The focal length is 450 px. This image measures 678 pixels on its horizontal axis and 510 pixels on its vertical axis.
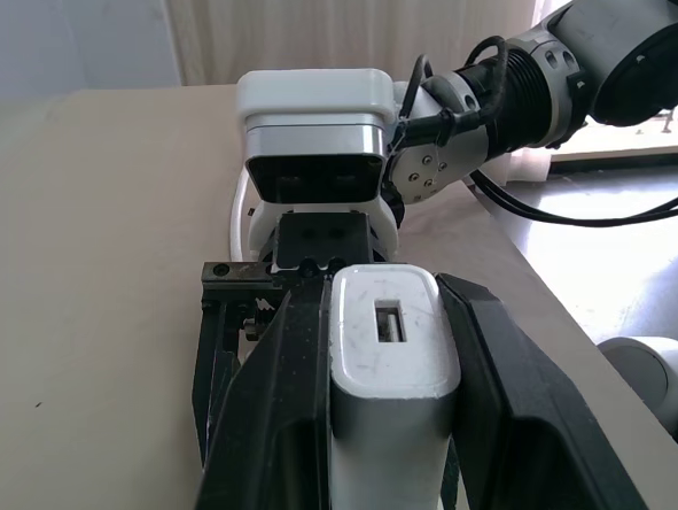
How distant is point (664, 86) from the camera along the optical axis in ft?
0.774

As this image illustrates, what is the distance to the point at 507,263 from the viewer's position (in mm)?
275

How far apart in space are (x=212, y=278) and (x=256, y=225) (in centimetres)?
2.9

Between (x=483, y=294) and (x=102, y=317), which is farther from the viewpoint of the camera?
(x=102, y=317)

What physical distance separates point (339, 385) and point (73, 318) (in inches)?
8.55

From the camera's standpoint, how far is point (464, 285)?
90 millimetres

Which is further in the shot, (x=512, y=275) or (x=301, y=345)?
(x=512, y=275)

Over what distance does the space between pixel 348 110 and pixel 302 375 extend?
0.289 ft

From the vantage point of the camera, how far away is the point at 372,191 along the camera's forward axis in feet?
0.509

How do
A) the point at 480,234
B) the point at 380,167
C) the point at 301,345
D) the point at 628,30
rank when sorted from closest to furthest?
1. the point at 301,345
2. the point at 380,167
3. the point at 628,30
4. the point at 480,234

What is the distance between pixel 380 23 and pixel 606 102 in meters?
1.130

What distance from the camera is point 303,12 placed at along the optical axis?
122.3 centimetres

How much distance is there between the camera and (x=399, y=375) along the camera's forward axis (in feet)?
0.239

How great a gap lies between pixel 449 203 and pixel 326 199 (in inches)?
7.67

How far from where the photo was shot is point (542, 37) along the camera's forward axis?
0.249 meters

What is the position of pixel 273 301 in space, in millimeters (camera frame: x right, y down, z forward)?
(-25, 18, 176)

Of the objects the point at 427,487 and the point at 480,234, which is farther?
the point at 480,234

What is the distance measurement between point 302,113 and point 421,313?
7.5cm

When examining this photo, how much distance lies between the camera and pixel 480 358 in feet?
0.220

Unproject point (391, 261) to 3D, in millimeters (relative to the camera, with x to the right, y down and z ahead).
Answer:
(23, 3, 195)

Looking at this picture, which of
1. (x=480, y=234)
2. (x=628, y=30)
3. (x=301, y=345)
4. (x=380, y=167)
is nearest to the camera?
(x=301, y=345)

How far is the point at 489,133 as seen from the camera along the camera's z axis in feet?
0.829

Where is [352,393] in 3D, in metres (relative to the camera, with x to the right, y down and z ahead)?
(0.002, 0.021, 0.070)
